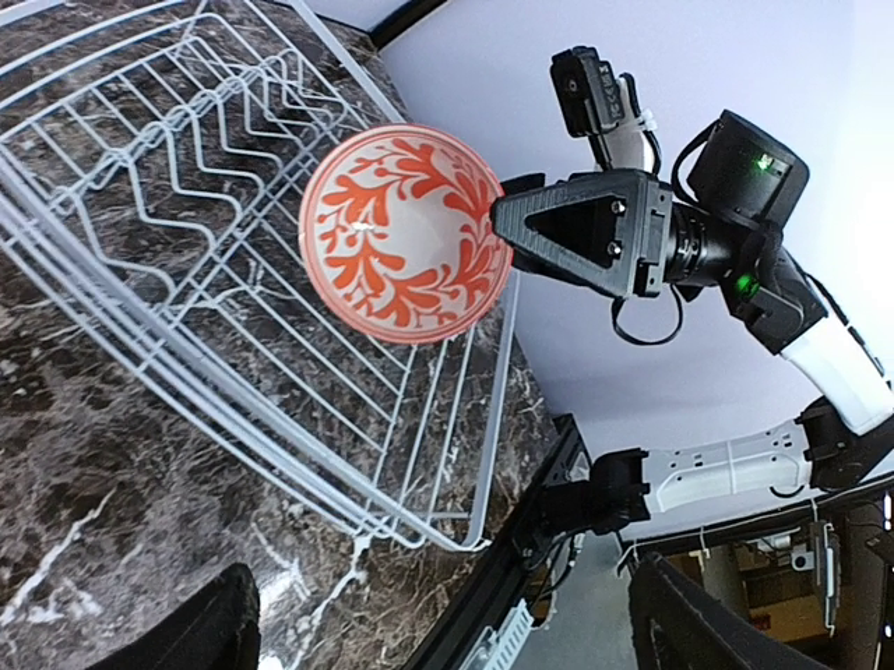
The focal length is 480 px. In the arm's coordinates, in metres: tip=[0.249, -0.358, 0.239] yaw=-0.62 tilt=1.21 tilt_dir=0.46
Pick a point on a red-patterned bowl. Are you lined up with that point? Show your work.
Red-patterned bowl: pixel (405, 257)
Going straight down, the gripper lands at: (132, 566)
Error right in the image ≈ 0.070 m
Error up in the image ≈ 0.183 m
Image right, in the arm's axes = (cos(yaw), sin(yaw)) = (cos(-0.62), sin(-0.62)) = (0.814, -0.581)
Image up, in the arm's axes = (-sin(yaw), cos(yaw)) = (0.581, 0.814)
Move = error right × image right + error up × image up = 0.070 × (0.814, -0.581) + 0.183 × (0.581, 0.814) = (0.163, 0.108) m
New position = tip + move = (0.249, -0.358) + (0.163, 0.108) = (0.412, -0.250) m
Distance to move = √(0.163² + 0.108²) = 0.196 m
Lined up (within 0.02 m)? 0.196 ≥ 0.02, so no
